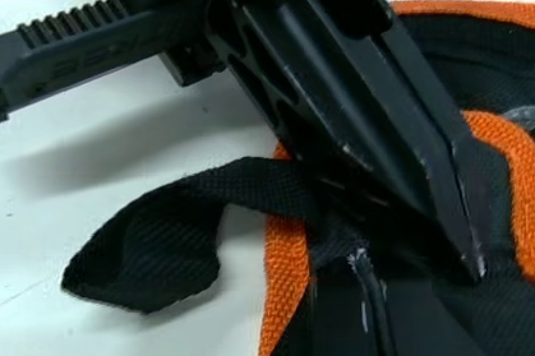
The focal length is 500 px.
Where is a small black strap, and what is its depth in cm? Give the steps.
Position in the image: (156, 249)
Edge pixels: (81, 298), (297, 168)
Apparent span = sqrt((297 - 81)^2 + (298 - 168)^2) = 252 px
Physical span: about 5.0 cm
Distance from the camera = focal length * physical span / apparent span = 500 * 5.0 / 252 = 9.9 cm
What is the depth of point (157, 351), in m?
0.097
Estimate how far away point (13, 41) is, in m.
0.086
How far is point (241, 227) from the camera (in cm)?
10.9
